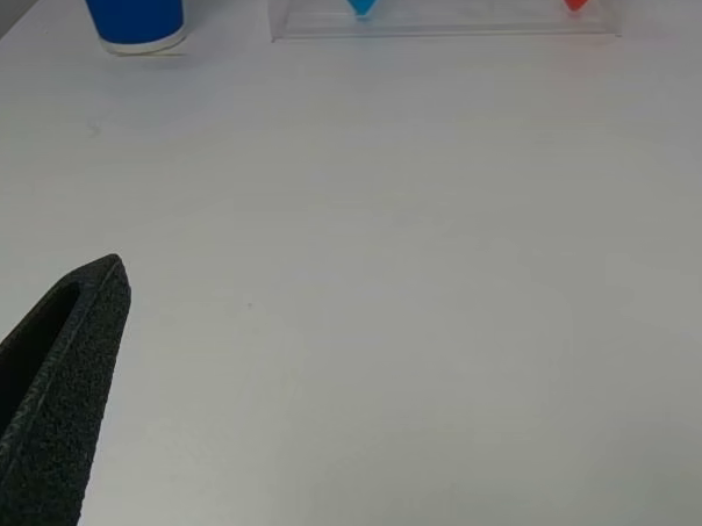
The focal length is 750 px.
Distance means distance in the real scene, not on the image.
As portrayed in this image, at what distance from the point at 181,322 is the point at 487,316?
12.8 cm

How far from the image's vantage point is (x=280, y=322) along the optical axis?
0.315m

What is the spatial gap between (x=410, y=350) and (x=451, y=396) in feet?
0.093

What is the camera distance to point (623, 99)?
0.450 metres

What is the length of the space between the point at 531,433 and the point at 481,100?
9.85 inches

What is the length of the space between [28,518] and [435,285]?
0.256 m

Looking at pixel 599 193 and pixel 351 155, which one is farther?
pixel 351 155

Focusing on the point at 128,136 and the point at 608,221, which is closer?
the point at 608,221

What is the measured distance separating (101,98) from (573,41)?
0.318 meters

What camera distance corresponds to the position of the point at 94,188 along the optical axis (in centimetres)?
40.2

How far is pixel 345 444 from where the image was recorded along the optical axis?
264 mm

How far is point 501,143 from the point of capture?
418 mm

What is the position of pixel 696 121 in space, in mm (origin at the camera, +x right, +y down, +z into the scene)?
(198, -81, 426)

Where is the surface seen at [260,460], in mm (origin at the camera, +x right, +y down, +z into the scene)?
(-31, 69, 261)

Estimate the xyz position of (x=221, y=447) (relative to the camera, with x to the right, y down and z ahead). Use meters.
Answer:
(-0.046, 0.066, 0.267)

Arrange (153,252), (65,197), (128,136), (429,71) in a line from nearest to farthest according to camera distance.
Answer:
1. (153,252)
2. (65,197)
3. (128,136)
4. (429,71)

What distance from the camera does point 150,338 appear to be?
311 mm

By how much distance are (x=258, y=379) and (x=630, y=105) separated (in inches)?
11.39

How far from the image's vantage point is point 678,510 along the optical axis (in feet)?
0.773

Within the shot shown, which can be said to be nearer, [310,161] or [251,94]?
[310,161]

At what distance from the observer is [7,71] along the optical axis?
1.716ft

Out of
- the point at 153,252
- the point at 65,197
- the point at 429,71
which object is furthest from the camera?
the point at 429,71

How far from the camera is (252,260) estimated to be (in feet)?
1.140
